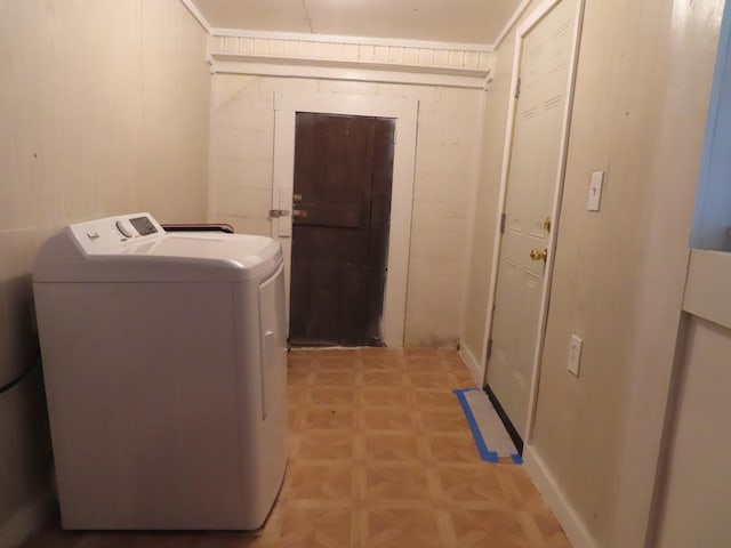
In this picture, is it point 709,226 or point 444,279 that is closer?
point 709,226

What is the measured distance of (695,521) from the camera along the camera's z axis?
85cm

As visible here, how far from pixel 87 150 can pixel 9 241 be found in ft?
1.61

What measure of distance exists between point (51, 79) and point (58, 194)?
36 centimetres

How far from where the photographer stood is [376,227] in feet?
10.2

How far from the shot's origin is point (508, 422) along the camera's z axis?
2166 millimetres

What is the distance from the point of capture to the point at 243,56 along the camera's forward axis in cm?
287

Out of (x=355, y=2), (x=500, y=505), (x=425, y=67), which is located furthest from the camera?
(x=425, y=67)

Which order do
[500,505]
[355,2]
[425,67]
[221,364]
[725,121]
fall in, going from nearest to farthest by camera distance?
[725,121], [221,364], [500,505], [355,2], [425,67]

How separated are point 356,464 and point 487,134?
221 cm

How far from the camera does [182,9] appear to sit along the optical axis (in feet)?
7.77

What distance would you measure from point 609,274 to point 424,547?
104cm

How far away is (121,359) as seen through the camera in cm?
129

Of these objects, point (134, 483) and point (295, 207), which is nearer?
point (134, 483)

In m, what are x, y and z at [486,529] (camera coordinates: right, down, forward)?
(0.41, 0.87, 1.50)

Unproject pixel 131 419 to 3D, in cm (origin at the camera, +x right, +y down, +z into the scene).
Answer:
(-70, 44, 132)

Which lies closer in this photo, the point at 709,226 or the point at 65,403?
the point at 709,226

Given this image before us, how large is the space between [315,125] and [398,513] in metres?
2.39

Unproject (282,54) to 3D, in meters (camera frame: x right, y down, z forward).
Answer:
(-0.55, -1.45, 2.89)

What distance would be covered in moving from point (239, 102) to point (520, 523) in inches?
112

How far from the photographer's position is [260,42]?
289cm

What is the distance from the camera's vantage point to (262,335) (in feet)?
4.39

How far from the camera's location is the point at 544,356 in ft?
5.76
